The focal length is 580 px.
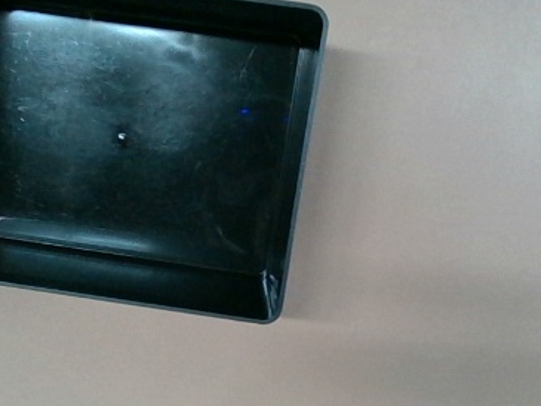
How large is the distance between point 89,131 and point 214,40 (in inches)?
5.52

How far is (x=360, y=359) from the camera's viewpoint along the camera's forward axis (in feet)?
1.823

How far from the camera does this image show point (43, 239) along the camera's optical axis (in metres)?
0.534

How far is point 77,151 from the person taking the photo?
523 millimetres

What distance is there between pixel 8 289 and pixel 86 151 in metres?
0.160

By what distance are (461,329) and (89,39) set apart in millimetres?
436

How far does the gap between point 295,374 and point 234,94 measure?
0.273 meters

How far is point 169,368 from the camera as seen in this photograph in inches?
21.84

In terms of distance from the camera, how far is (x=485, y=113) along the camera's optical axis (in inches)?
20.62

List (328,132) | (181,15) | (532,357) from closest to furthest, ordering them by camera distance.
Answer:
(181,15)
(328,132)
(532,357)

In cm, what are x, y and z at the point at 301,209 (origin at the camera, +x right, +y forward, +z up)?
(2.8, 53.5, -0.6)

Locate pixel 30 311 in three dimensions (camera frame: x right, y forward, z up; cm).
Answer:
(-23.7, 54.5, -10.7)

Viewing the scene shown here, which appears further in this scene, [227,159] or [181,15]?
[227,159]

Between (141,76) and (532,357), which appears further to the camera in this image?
(532,357)

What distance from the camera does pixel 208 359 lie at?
1.818 ft

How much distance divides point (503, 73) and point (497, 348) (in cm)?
25.5

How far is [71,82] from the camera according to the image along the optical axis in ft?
1.683

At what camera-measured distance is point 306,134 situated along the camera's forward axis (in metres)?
0.444

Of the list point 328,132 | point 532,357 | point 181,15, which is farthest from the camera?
point 532,357

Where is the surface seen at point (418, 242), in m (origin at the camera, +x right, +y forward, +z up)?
(0.135, 0.540, -0.036)

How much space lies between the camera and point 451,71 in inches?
20.39

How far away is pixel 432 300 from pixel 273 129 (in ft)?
0.715

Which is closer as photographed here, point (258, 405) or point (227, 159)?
point (227, 159)
